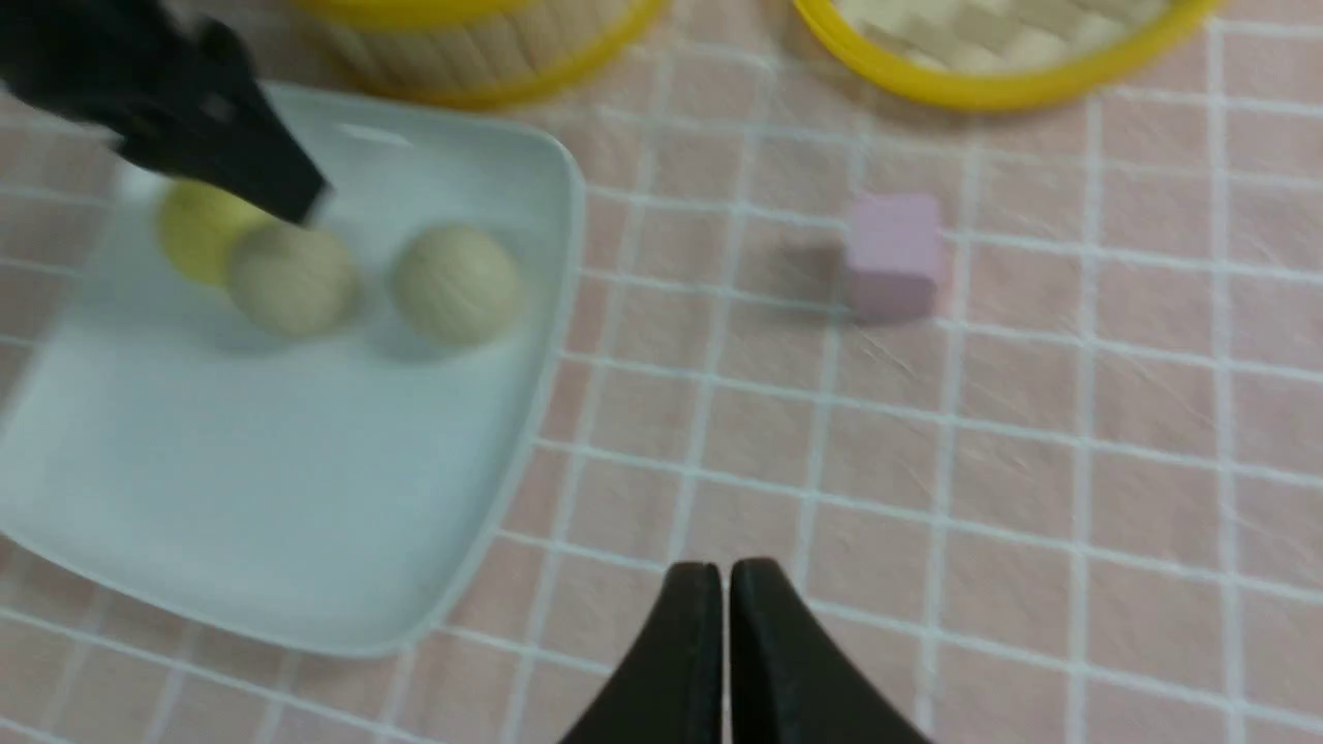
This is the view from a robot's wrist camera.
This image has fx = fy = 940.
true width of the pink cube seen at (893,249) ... 4 cm
